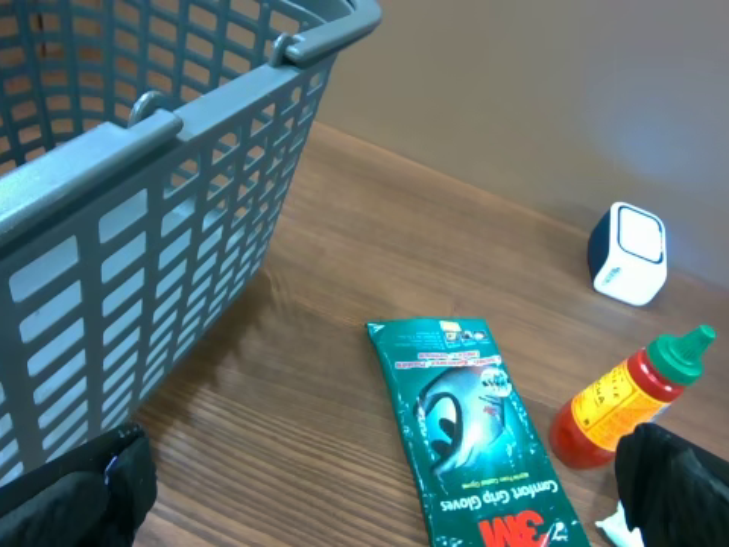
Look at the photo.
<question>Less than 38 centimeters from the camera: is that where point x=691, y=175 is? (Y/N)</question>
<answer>N</answer>
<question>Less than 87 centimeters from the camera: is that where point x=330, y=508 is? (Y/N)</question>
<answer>Y</answer>
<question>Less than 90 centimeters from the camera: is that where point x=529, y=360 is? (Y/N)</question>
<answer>Y</answer>
